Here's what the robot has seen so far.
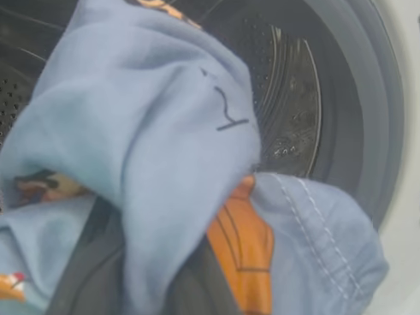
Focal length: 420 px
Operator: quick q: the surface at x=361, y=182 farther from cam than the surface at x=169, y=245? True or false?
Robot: true
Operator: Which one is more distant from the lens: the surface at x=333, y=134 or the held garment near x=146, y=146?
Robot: surface at x=333, y=134
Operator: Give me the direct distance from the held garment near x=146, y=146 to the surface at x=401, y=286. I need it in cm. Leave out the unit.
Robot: 30.1
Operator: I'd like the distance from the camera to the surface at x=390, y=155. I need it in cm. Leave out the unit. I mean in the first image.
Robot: 26.9
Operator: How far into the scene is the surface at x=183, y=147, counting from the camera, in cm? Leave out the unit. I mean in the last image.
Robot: 8.2
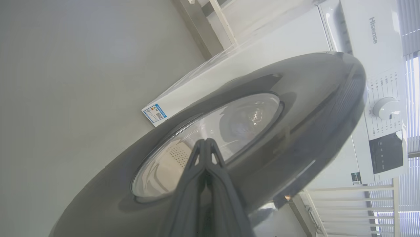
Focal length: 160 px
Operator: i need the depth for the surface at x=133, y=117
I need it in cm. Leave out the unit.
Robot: 68.4
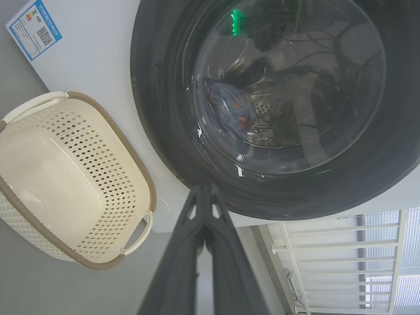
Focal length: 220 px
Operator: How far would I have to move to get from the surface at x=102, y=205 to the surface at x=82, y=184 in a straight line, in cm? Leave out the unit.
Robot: 6.6
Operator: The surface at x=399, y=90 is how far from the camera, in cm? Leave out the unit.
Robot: 28.4
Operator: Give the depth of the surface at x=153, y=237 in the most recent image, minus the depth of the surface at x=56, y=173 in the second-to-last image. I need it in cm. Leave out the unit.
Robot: 22.6
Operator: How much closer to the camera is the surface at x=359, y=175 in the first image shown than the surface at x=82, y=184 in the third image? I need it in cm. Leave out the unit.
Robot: 20.7
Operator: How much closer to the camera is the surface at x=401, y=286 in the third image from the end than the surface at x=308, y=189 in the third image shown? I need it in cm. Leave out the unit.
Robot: 6.3
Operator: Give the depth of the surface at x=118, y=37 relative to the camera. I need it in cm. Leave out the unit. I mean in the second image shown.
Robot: 73.3
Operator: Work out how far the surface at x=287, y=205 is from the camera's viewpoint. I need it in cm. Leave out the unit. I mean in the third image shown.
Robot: 40.5
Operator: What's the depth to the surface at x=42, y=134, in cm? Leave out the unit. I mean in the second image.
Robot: 43.6
